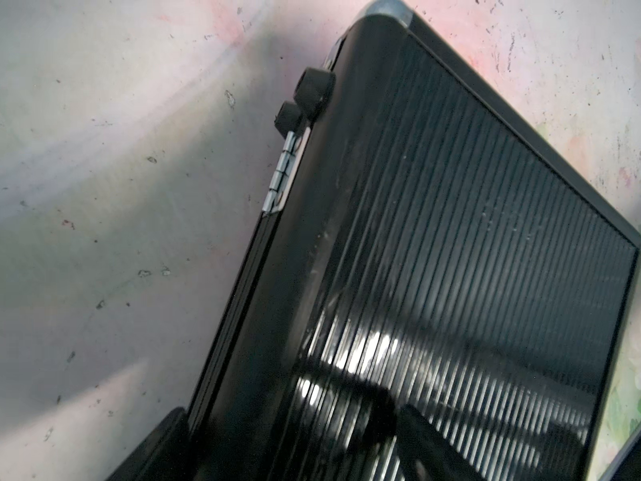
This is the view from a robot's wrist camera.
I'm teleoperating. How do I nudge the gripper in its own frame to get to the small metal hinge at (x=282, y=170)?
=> 5 millimetres to the left / 66 millimetres up / 40 millimetres forward
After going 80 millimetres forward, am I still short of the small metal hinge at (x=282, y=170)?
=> no
